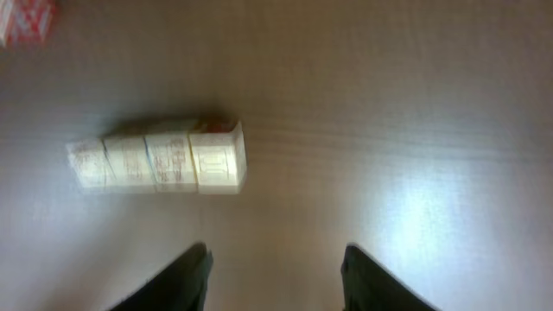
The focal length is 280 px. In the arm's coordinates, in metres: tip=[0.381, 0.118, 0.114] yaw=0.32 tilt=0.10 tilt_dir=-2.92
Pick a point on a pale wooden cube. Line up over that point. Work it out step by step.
Pale wooden cube: at (218, 147)
Where the gripper would land: (290, 134)
Error right in the image ≈ -0.046 m
Error up in the image ≈ 0.000 m
Image right, in the arm's axes = (cos(yaw), sin(yaw)) = (cos(0.32), sin(0.32)) = (0.949, 0.315)
Image up, in the arm's axes = (-sin(yaw), cos(yaw)) = (-0.315, 0.949)
Move = error right · image right + error up · image up = -0.046 · (0.949, 0.315) + 0.000 · (-0.315, 0.949) = (-0.044, -0.014) m
Goal = tip + move = (0.381, 0.118) + (-0.044, -0.014) = (0.337, 0.104) m
Distance to move = √((-0.044)² + (-0.014)²) = 0.046 m
Lined up before the move (within 0.02 m)? 0.046 ≥ 0.02, so no
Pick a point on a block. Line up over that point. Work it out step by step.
Block: at (89, 163)
Where the gripper would land: (290, 134)
Error right in the image ≈ -0.144 m
Error up in the image ≈ -0.019 m
Image right, in the arm's axes = (cos(yaw), sin(yaw)) = (cos(0.32), sin(0.32)) = (0.949, 0.315)
Image up, in the arm's axes = (-sin(yaw), cos(yaw)) = (-0.315, 0.949)
Move = error right · image right + error up · image up = -0.144 · (0.949, 0.315) + (-0.019) · (-0.315, 0.949) = (-0.131, -0.063) m
Goal = tip + move = (0.381, 0.118) + (-0.131, -0.063) = (0.250, 0.055) m
Distance to move = √((-0.131)² + (-0.063)²) = 0.145 m
Lined up before the move (within 0.02 m)? 0.145 ≥ 0.02, so no
